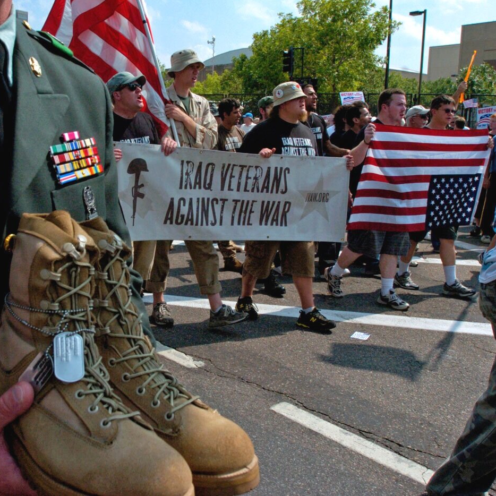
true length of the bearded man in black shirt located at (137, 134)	1.64 metres
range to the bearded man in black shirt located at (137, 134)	5.00 metres
